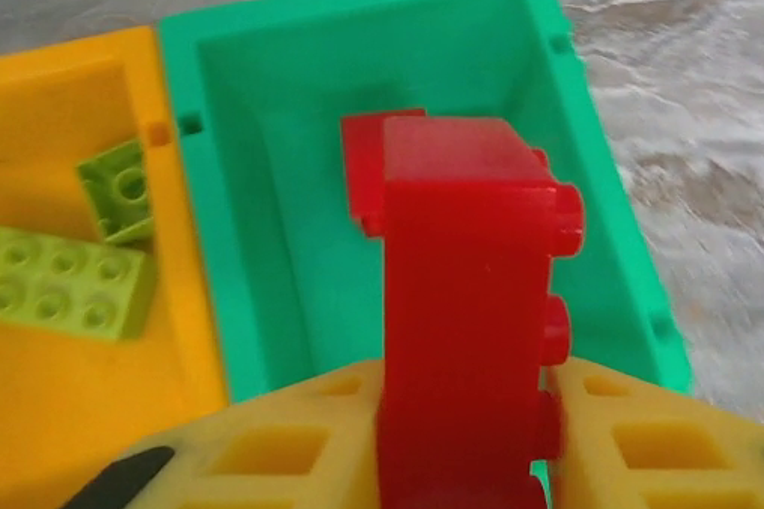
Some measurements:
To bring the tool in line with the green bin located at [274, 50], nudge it left.
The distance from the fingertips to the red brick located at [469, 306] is 33 millimeters.
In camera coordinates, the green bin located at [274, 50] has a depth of 188 millimeters.
